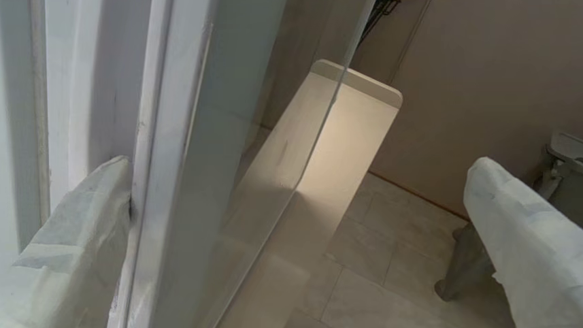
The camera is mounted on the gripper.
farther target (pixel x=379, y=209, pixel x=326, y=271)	pixel x=379, y=209
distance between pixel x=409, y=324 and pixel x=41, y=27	6 ft
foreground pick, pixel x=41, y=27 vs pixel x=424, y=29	pixel x=41, y=27
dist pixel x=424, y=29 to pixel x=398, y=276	4 ft
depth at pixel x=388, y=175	8 ft
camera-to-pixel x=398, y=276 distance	6 ft
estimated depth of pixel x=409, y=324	6 ft
